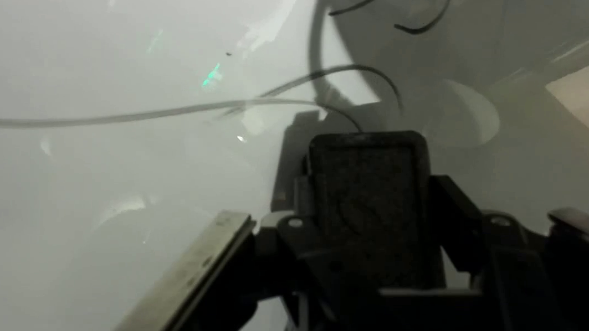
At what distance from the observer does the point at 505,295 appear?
0.086 m

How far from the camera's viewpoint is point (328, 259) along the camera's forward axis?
99mm

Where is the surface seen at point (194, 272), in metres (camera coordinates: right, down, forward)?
(-0.024, 0.026, 0.101)

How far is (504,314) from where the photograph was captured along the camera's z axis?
0.263ft

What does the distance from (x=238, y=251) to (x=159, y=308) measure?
0.087ft

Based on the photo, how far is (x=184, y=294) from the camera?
3.67 inches

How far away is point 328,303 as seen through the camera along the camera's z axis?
8.5 cm

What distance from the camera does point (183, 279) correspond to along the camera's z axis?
0.326ft

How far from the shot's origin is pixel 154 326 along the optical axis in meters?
0.084

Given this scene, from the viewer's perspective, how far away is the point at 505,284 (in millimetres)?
90

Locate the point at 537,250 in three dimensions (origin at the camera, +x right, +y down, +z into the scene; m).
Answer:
(0.073, 0.026, 0.121)

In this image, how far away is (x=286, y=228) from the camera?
121 millimetres

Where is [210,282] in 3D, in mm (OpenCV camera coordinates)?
(-20, 28, 98)
